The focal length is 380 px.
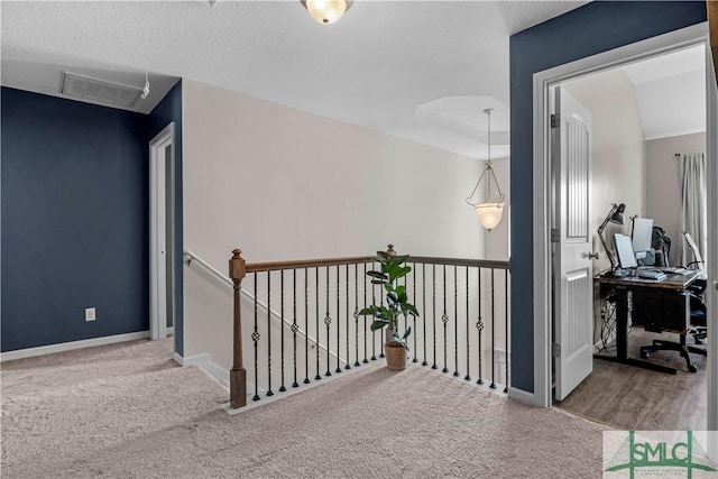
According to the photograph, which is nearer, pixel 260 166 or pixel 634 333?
pixel 260 166

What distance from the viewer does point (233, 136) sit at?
3377 millimetres

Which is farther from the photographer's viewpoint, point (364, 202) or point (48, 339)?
point (364, 202)

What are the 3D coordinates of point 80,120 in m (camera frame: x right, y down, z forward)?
(-2.63, -1.12, 3.56)

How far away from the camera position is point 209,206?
321cm

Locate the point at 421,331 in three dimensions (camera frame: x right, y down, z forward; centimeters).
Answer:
(89, 131, 538)

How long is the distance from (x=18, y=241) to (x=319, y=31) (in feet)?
10.3

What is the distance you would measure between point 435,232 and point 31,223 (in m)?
4.66

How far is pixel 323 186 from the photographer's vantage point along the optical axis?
411 centimetres

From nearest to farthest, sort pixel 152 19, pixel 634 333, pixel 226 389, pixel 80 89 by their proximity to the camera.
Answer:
pixel 152 19 < pixel 226 389 < pixel 80 89 < pixel 634 333

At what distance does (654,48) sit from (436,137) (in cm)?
329

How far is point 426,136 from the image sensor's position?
505 cm

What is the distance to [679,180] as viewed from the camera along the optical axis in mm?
5406

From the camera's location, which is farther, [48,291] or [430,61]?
[48,291]

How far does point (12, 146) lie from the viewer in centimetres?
325

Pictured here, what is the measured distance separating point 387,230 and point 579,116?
259 centimetres

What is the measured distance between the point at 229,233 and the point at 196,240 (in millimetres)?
295

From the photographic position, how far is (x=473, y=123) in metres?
4.92

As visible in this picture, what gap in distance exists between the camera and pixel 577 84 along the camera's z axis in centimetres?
327

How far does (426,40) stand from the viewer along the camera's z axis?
2500 millimetres

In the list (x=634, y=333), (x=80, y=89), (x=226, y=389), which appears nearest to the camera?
(x=226, y=389)

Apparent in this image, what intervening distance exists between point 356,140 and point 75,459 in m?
3.72

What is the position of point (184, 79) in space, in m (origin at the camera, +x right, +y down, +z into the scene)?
(-1.42, -1.30, 3.06)
